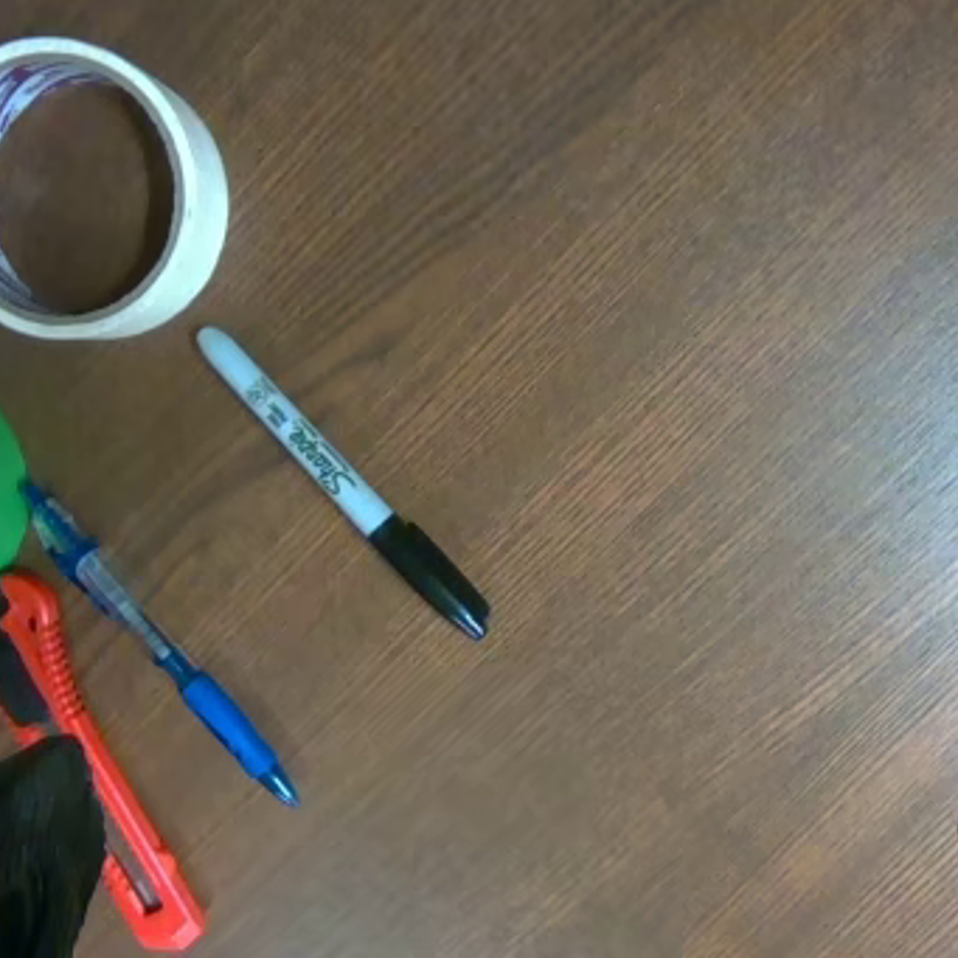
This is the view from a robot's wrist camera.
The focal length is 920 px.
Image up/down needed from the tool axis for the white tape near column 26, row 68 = Up.
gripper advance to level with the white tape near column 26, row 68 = 23 centimeters.
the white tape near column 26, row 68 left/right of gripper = Left.
